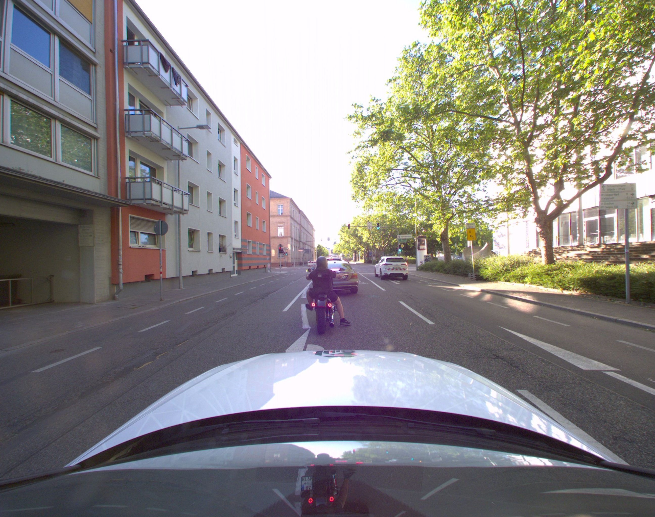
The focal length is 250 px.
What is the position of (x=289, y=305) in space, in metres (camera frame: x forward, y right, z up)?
(8.11, -1.40, -1.59)

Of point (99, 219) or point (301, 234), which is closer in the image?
point (99, 219)

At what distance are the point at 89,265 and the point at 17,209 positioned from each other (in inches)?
95.9

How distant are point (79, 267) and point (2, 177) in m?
4.13

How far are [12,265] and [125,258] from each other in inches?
141

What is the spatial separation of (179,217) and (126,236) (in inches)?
135

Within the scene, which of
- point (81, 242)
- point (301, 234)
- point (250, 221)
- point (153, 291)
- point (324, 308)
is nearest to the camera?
point (324, 308)

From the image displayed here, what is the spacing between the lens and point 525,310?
7038 mm

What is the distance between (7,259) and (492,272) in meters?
21.3

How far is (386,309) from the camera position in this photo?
7.27 m

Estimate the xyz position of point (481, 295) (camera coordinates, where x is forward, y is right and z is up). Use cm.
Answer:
(1000, 610, -153)

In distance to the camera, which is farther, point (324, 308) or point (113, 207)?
point (113, 207)

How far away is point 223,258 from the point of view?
18.5m

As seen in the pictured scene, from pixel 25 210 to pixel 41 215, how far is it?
388mm

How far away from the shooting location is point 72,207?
8285mm

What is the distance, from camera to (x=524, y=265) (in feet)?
42.3

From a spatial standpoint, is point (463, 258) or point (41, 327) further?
point (463, 258)

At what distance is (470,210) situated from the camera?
20.4 meters

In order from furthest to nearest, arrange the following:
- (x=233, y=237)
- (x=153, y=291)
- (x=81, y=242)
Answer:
(x=233, y=237)
(x=153, y=291)
(x=81, y=242)

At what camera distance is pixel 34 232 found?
907cm

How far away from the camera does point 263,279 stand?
20727 mm

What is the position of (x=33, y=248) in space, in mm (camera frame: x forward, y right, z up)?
(9086, -11065, 330)

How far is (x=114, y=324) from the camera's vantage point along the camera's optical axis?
6.48m
